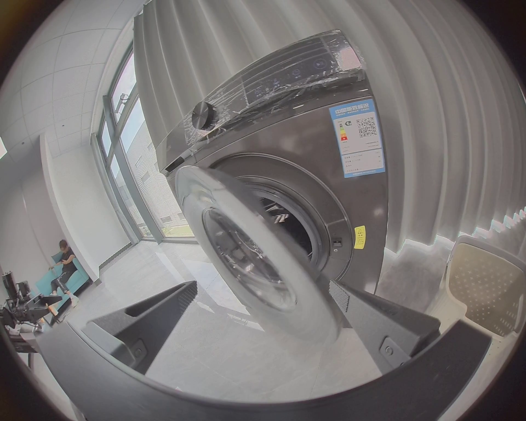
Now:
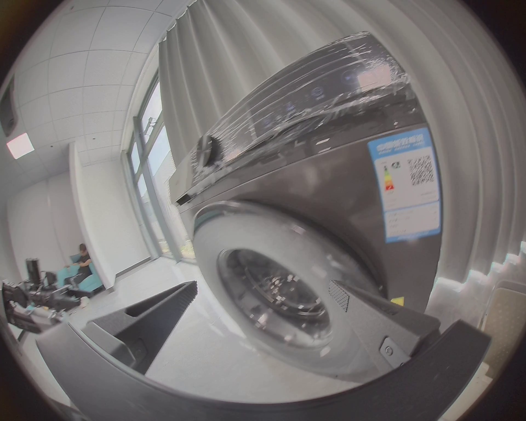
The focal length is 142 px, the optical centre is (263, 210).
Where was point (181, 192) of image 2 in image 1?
[173, 156]
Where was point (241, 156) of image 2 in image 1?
[235, 119]
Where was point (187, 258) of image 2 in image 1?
[168, 237]
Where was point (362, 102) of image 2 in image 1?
[326, 81]
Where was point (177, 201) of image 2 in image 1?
[167, 168]
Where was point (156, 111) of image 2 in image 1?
[128, 86]
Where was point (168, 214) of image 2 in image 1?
[144, 194]
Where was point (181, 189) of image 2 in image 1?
[174, 153]
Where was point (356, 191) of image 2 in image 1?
[321, 141]
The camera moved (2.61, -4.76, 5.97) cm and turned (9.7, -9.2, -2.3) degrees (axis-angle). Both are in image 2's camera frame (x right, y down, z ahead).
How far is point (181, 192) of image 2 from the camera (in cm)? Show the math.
In image 1: (173, 156)
Lens distortion: too large to triangulate
Estimated depth ≈ 35.0 cm
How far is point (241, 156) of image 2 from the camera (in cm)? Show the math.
In image 1: (235, 119)
Lens distortion: too large to triangulate
Estimated depth ≈ 19.4 cm
